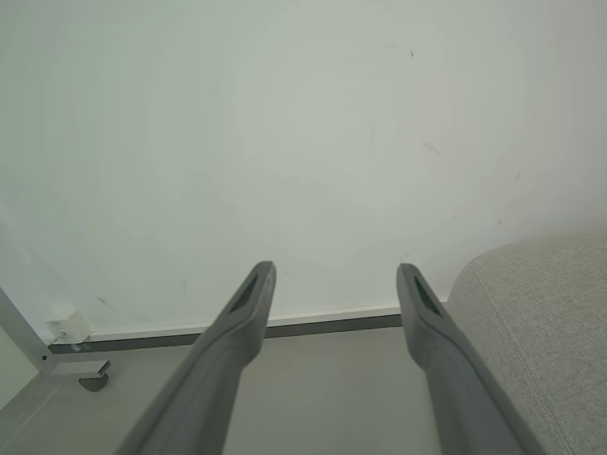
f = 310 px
Work out how far the seat near (x=600, y=329) is from the camera's viewpoint. (Unit: centimetres)
21.8 cm.
which of the spot at (x=585, y=363) and the spot at (x=559, y=56) does the camera see from farther away
The spot at (x=559, y=56).
which of the spot at (x=14, y=192) and the spot at (x=29, y=27) does the camera see from farther away
The spot at (x=14, y=192).
please estimate depth for the spot at (x=295, y=36)
(Unit: centimetres)
54.4 cm.
How far is the spot at (x=413, y=300) from where the picture was taken in centimetres?
8.3 cm.
Does the spot at (x=489, y=280) lie beyond 14 cm of the camera?
Yes.
What distance separates the spot at (x=559, y=56) from the seat near (x=600, y=329) in centimetres?
47.7 cm.
